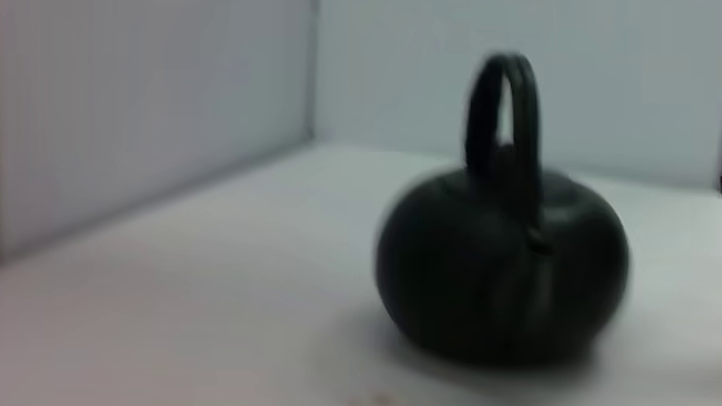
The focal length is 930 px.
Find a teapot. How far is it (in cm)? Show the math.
Location: (503, 262)
Opposite edges: (433, 178), (621, 296)
Size in the image = √((621 - 433)² + (296 - 178)²) = 222 px
Actual size ≈ 11.1 cm
Depth = focal length × actual size / size in the image = 930 × 11.1 / 222 = 46.5 cm
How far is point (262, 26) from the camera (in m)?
0.828
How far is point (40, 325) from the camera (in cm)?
49.4
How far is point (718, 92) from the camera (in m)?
0.825
